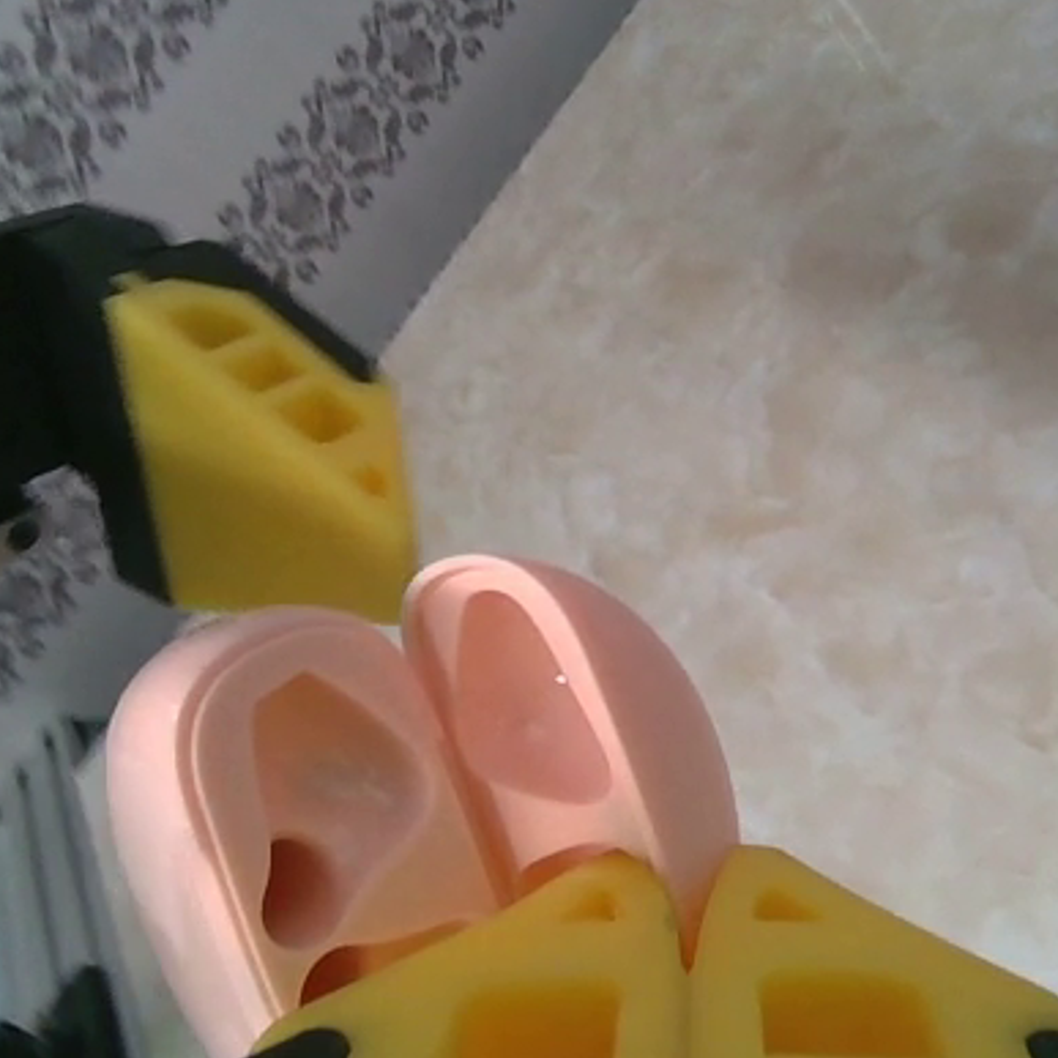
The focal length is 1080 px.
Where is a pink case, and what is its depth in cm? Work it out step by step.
Position in the image: (332, 796)
Edge pixels: (127, 871), (701, 701)
Size in the image = sqrt((701 - 127)**2 + (871 - 701)**2) = 599 px
True size ~ 4.9 cm
Depth = focal length * true size / size in the image = 1080 * 4.9 / 599 = 8.8 cm
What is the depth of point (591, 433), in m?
0.496
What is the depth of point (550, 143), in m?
0.654
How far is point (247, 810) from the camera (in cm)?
8.7
